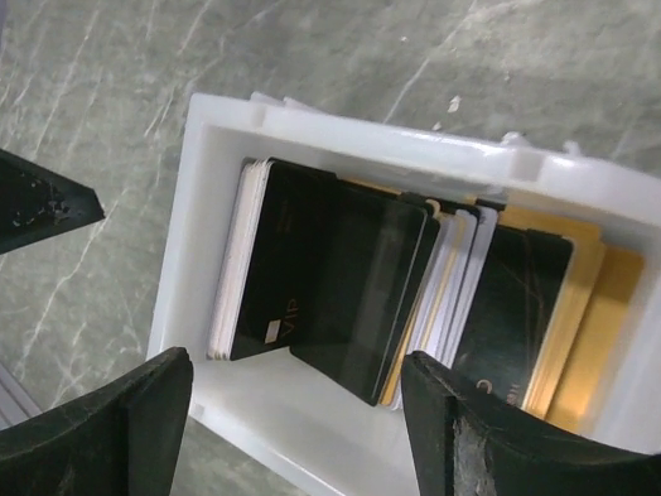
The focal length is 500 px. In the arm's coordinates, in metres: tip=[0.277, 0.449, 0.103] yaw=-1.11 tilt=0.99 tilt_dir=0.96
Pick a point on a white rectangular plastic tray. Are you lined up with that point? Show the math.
White rectangular plastic tray: pixel (343, 448)
Going straight down, the gripper lands at: (406, 332)
Offset right in the picture ≈ -0.005 m
Offset up in the picture ≈ -0.039 m
Picture right, in the arm's axes = (cos(yaw), sin(yaw)) = (cos(-1.11), sin(-1.11)) = (0.445, -0.896)
Picture up, in the arm's axes = (-sin(yaw), cos(yaw)) = (0.896, 0.445)
Move = offset right · picture right + offset up · picture up = -0.005 · (0.445, -0.896) + (-0.039) · (0.896, 0.445) = (-0.037, -0.013) m
New position = tip + move = (0.277, 0.449) + (-0.037, -0.013) = (0.240, 0.436) m
Length of the move = √((-0.037)² + (-0.013)²) = 0.039 m
Lined up (within 0.02 m)? 0.039 ≥ 0.02, so no
